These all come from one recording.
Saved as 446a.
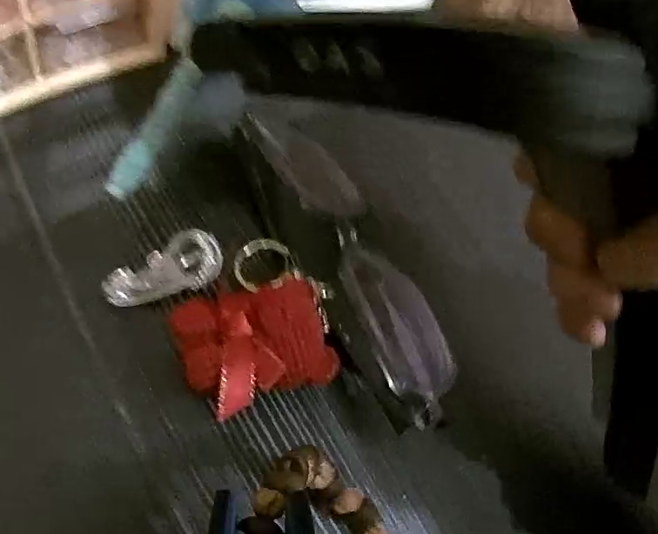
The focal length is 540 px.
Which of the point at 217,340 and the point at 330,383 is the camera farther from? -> the point at 330,383
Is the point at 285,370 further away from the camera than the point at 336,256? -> no
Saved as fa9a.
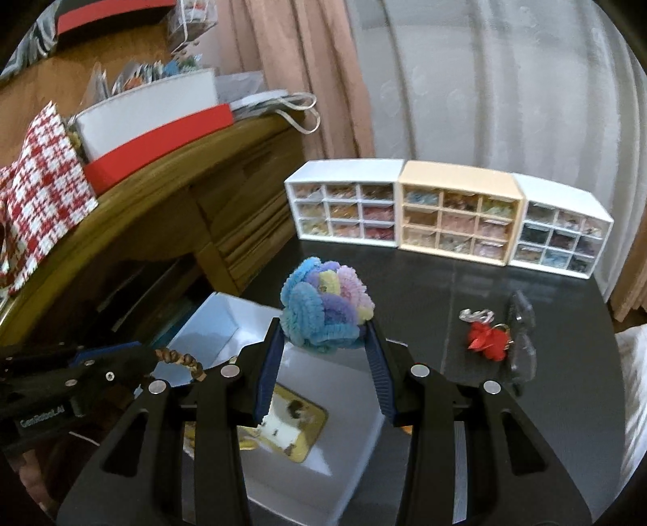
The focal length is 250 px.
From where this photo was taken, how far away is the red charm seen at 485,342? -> 20.4 cm
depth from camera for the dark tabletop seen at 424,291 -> 31.1 cm
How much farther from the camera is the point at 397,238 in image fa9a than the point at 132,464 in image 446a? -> 22.4 cm
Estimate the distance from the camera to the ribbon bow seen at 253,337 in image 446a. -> 15.9 cm
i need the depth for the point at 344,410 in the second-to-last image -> 18.4 cm
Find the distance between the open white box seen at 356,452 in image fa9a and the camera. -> 17.2 cm
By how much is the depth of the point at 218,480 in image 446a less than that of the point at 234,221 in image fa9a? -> 32.1 cm
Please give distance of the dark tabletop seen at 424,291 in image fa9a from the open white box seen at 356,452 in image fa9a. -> 21.7 cm
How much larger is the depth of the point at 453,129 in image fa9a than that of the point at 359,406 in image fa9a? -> 43.1 cm
